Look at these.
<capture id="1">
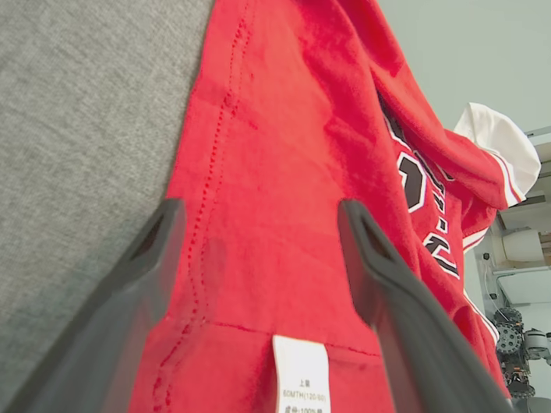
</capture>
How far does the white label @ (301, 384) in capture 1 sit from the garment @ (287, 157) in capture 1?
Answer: 8.2 cm
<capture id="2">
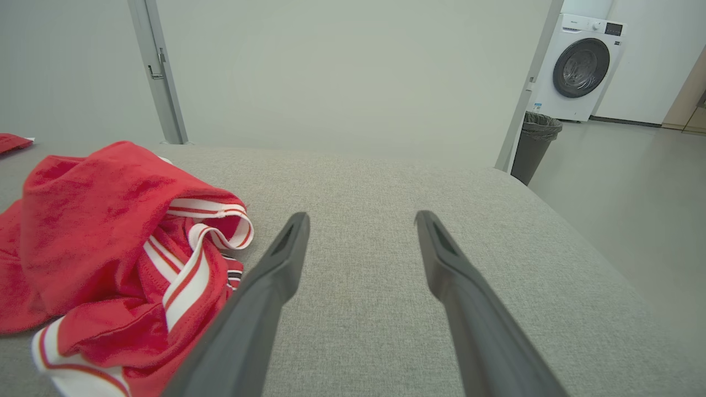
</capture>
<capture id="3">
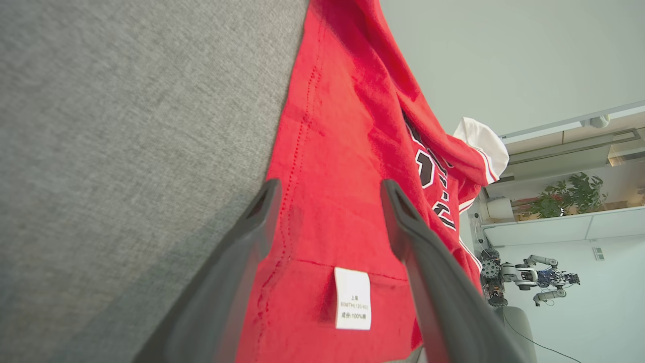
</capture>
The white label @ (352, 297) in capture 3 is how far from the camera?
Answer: 13.4 cm
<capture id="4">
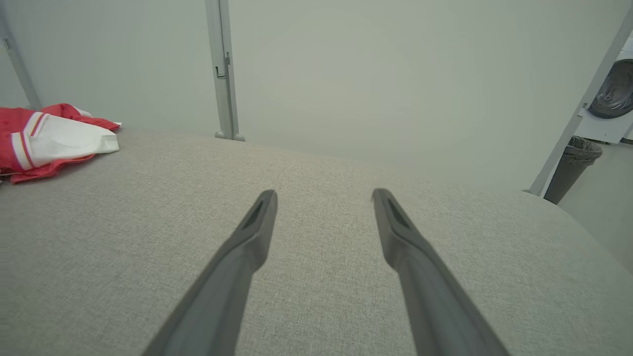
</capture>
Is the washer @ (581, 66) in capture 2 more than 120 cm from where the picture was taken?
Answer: yep
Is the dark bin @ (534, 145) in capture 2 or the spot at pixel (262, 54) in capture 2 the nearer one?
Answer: the spot at pixel (262, 54) in capture 2
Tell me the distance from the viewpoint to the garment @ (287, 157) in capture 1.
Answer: 15.0 cm
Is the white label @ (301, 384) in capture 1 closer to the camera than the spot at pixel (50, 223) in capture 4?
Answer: yep
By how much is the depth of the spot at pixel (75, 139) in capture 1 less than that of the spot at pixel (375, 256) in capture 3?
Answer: 7.4 cm
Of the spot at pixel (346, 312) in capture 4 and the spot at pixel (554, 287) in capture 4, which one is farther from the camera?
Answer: the spot at pixel (554, 287) in capture 4
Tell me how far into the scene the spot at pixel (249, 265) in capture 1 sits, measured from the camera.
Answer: 13.0 cm
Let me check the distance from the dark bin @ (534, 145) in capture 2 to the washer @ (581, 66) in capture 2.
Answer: 229.4 cm
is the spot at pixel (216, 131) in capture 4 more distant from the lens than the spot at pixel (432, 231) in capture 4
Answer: yep
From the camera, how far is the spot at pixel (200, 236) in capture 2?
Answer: 18.1 cm
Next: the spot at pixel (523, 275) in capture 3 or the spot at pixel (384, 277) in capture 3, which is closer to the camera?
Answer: the spot at pixel (384, 277) in capture 3
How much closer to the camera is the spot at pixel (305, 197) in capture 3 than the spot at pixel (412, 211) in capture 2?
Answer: 20.3 cm
